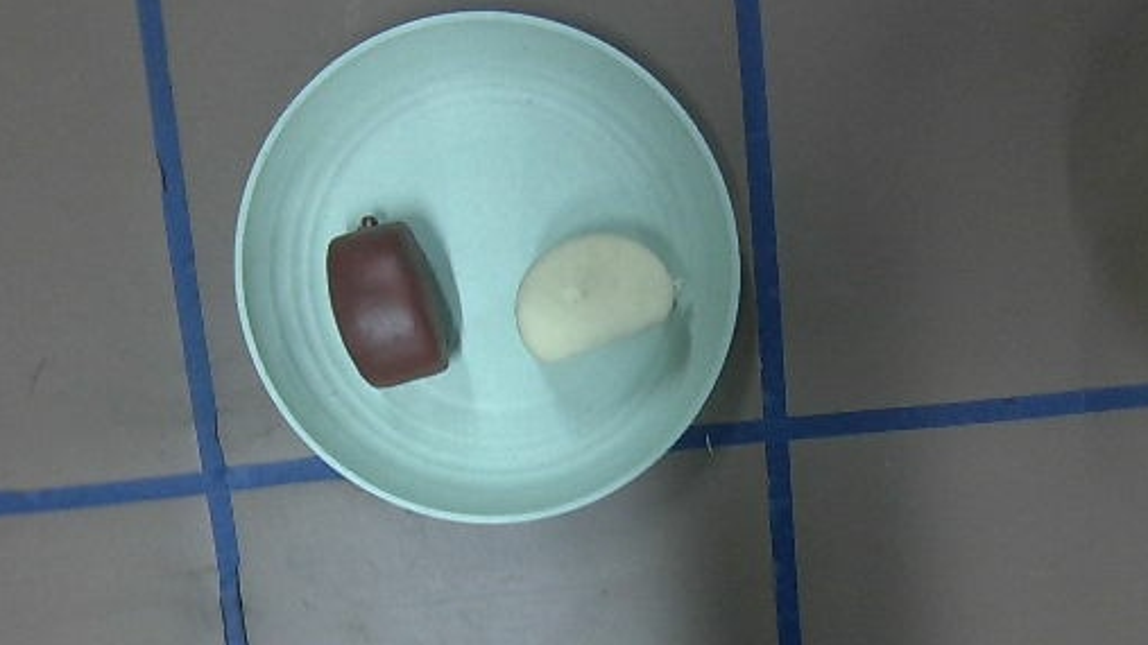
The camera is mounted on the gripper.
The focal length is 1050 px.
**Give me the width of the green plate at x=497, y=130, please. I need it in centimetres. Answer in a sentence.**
The span of the green plate at x=497, y=130 from edge to edge is 20.1 cm.

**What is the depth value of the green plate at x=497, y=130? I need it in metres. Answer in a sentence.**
In this image, the depth of the green plate at x=497, y=130 is roughly 0.429 m.

